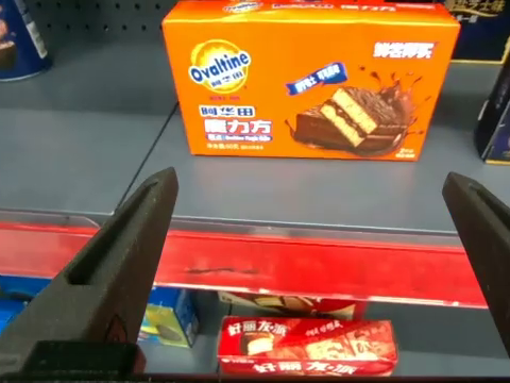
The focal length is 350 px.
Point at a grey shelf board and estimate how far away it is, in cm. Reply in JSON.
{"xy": [324, 193], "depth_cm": 24.0}
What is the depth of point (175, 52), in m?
0.213
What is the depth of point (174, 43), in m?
0.209
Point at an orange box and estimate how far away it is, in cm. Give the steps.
Position in the image: (309, 78)
Endpoints: (173, 74), (442, 82)
Span in pixels = sqrt((442 - 173)**2 + (82 - 74)**2) = 269 px
Physical span ~ 17.0 cm
Distance = focal length * physical span / span in pixels = 350 * 17.0 / 269 = 22.1 cm
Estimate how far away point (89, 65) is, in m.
0.387
